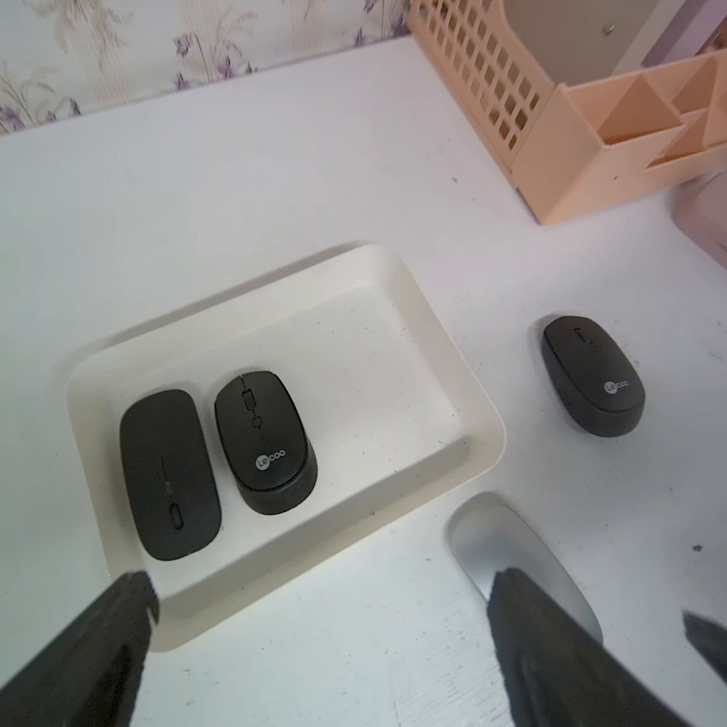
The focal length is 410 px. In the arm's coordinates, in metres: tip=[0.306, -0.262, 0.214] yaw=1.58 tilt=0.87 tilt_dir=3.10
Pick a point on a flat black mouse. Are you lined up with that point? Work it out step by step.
Flat black mouse: pixel (168, 471)
Where the gripper would land, going straight down: (307, 559)
Offset right in the picture ≈ -0.098 m
Offset up in the picture ≈ 0.053 m
Picture right, in the arm's axes = (cos(yaw), sin(yaw)) = (cos(1.58), sin(1.58)) = (-0.009, 1.000)
Picture up, in the arm's axes = (-sin(yaw), cos(yaw)) = (-1.000, -0.009)
Move = offset right × picture right + offset up × picture up = -0.098 × (-0.009, 1.000) + 0.053 × (-1.000, -0.009) = (-0.052, -0.098) m
New position = tip + move = (0.306, -0.262) + (-0.052, -0.098) = (0.254, -0.360) m
Distance to move = √((-0.052)² + (-0.098)²) = 0.111 m
Lined up (within 0.02 m)? 0.111 ≥ 0.02, so no
